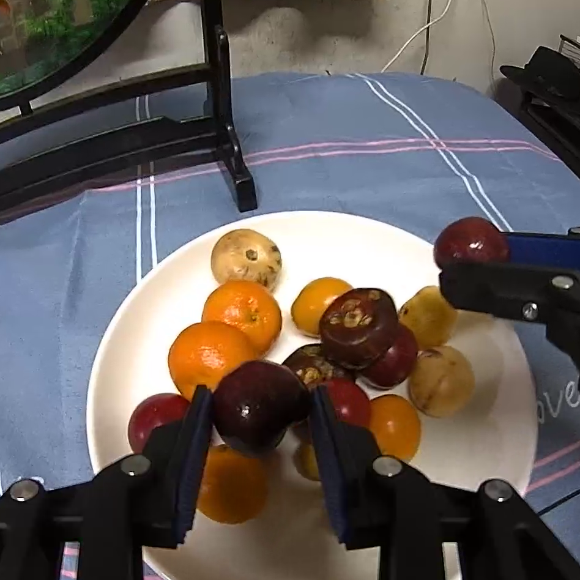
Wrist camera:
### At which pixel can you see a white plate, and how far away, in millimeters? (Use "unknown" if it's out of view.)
column 497, row 449, 170mm

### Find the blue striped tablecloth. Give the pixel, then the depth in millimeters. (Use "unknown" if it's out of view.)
column 3, row 303, 256mm

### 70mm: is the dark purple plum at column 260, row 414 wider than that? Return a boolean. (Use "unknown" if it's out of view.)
false

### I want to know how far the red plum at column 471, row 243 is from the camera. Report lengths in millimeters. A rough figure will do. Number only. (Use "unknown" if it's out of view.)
120

